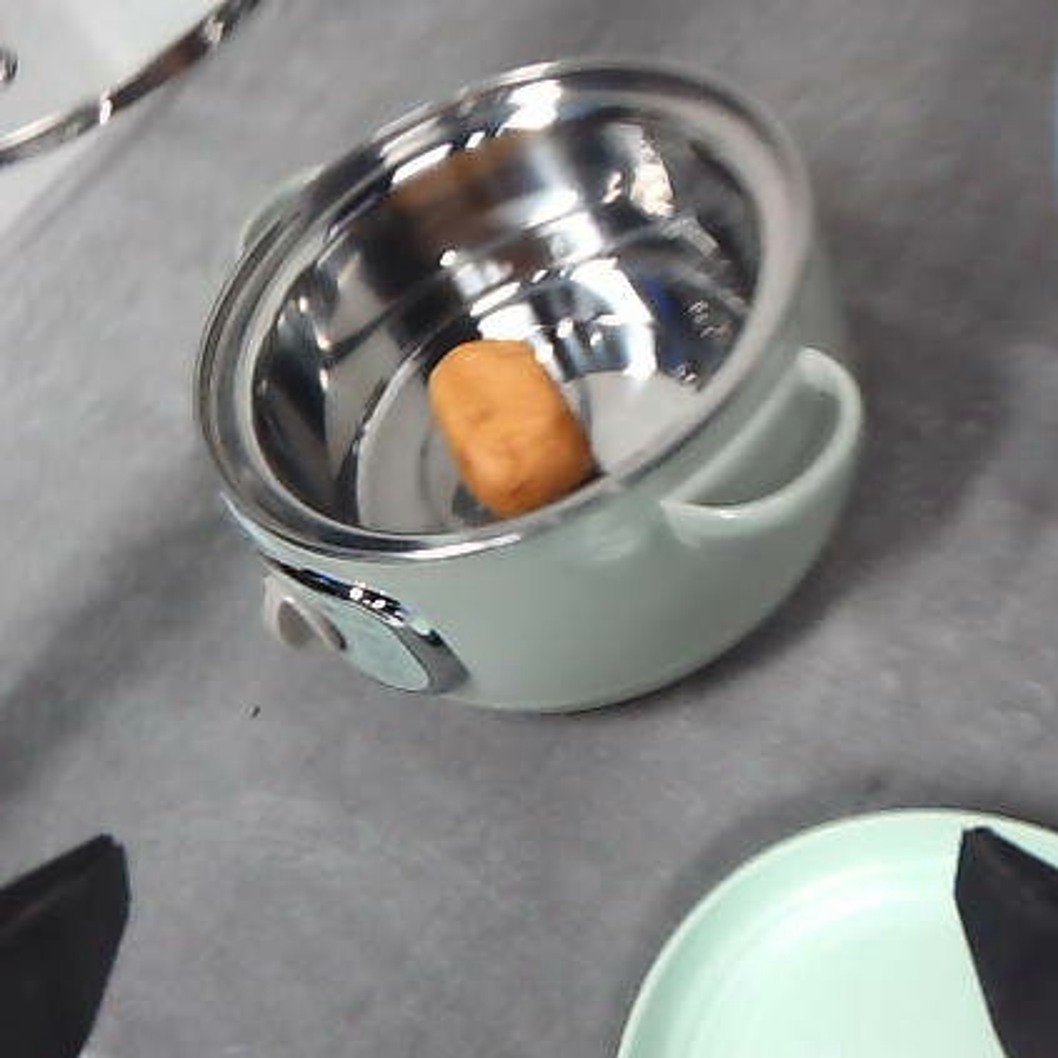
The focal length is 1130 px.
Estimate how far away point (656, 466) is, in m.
0.345
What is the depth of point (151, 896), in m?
0.490
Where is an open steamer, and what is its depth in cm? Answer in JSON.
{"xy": [571, 614], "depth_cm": 37.7}
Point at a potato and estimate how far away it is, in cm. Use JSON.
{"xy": [513, 426], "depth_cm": 42.3}
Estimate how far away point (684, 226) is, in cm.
46.1
